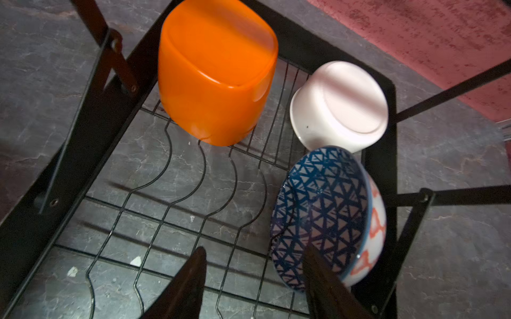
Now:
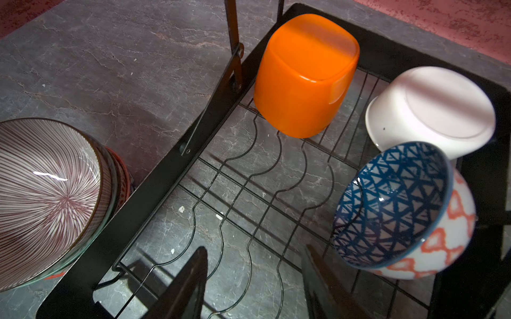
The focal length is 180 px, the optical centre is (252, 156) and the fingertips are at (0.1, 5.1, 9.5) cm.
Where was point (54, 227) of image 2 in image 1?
out of view
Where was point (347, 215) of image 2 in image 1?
[282, 219]
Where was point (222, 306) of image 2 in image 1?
out of view
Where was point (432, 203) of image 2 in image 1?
[350, 199]
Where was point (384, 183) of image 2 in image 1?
[311, 181]
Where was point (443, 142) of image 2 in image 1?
[354, 139]
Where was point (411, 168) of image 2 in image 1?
[333, 167]
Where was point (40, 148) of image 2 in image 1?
out of view
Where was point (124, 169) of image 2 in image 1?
out of view
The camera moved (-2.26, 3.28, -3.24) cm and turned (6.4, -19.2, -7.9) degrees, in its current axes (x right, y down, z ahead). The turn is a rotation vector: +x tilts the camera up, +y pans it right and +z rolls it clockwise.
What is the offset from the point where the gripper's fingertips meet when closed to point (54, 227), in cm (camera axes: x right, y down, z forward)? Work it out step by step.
Same point in image 1: out of view, so can't triangulate
Depth ≈ 15.8 cm
Right of the camera ≈ -17.5 cm
Down from the camera ≈ 5.9 cm
Offset = (right, down, depth) - fingertips = (-17.5, 5.9, 15.8) - (0.1, 5.1, 9.5) = (-17.6, 0.8, 6.3) cm
Is that point where the fingertips would close? no
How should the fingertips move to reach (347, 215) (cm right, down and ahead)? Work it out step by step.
Same point in image 1: (282, 219)
Lens distortion: small
With the camera's turn undone = (282, 219) rotated by (-6.4, 19.2, 7.9) degrees = (341, 261)
Parallax in y = 261 - 215 = 46 px
Pixels from centre = 261 - 156 = 105 px
Depth = (focal length * move down - pixels from centre * move ahead) / parallax = (180 * 3.28 - 105 * (-3.24)) / 46 = (590.4 - (-340.2)) / 46 = 930.6 / 46 = 20.2 cm
Right of the camera ≈ 10.7 cm
Down from the camera ≈ 6.2 cm
Offset = (right, down, depth) - fingertips = (10.7, 6.2, 20.2) - (0.1, 5.1, 9.5) = (10.6, 1.1, 10.7) cm
Is that point where the fingertips would close? no
